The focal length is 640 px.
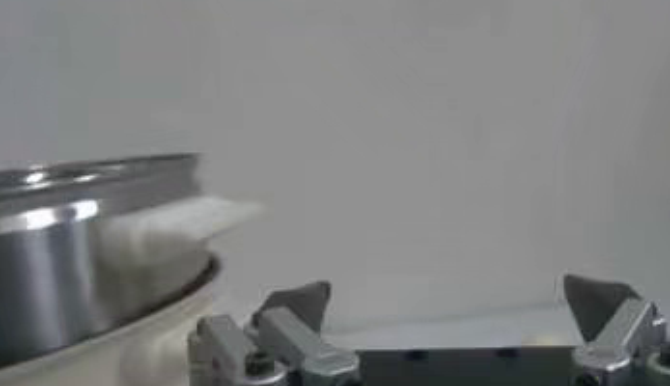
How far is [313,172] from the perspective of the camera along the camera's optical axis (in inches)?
25.87

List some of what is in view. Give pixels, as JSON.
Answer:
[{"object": "white side handle", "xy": [180, 226]}]

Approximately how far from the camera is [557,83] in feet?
2.019

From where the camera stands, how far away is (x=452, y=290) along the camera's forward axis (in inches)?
26.31

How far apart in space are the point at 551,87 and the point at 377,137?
183 mm

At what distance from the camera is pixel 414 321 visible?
0.679 metres

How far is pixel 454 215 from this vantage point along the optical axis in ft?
2.138

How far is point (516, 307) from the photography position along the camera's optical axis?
667 mm

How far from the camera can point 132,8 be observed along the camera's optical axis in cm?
62.3

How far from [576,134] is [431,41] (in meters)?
0.175

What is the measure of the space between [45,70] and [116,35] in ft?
0.238

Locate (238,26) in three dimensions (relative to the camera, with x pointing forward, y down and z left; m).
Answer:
(0.626, -0.160, 0.090)

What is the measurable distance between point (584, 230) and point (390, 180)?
0.209 metres

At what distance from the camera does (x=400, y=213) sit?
2.155 ft

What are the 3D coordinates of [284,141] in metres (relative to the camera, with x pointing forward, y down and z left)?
(0.652, -0.052, 0.048)
